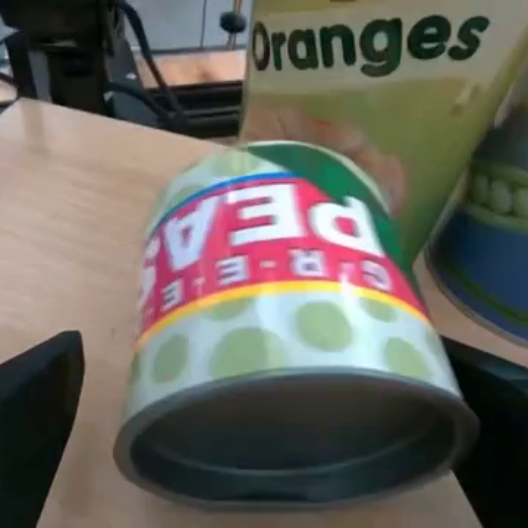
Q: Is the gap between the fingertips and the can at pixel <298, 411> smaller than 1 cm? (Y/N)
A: N
